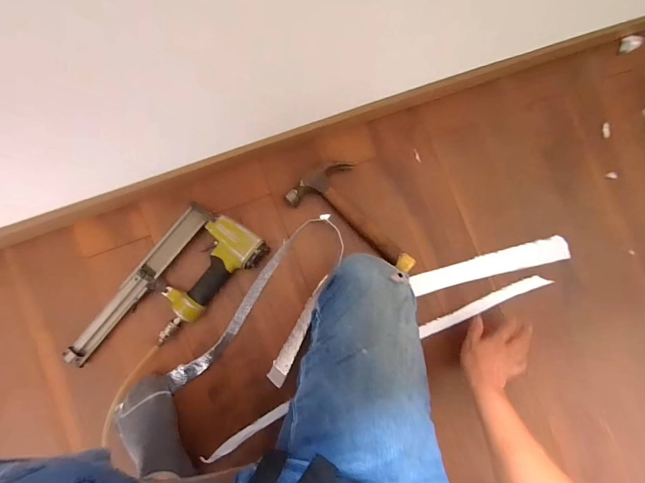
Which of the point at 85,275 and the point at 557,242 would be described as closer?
the point at 85,275

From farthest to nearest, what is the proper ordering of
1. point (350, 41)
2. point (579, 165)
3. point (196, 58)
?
point (579, 165)
point (350, 41)
point (196, 58)

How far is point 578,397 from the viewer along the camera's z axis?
712 mm

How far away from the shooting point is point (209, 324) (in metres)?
0.622

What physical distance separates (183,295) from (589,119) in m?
1.014

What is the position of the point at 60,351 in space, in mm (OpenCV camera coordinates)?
(-468, 196, 563)

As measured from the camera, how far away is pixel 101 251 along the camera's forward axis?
0.604 m

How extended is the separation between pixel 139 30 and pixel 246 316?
0.498m

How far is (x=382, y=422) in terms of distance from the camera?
0.409 metres

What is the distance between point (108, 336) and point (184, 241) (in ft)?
0.734

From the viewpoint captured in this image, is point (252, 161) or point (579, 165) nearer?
point (252, 161)

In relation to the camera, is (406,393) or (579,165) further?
(579,165)

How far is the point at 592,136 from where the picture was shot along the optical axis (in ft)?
2.554

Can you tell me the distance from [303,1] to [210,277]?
0.557 m

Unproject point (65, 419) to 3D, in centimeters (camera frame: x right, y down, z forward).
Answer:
(-45.3, 31.3, 55.6)

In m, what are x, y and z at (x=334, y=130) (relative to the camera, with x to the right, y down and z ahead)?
(0.025, -0.233, 0.661)

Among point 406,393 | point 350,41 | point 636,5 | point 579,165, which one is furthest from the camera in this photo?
point 636,5

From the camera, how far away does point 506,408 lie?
483mm

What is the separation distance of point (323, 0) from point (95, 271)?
2.241 ft

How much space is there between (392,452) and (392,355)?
11.3cm

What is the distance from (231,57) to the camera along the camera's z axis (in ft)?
1.921

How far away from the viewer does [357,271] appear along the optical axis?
490 mm

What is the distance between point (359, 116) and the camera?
665 millimetres
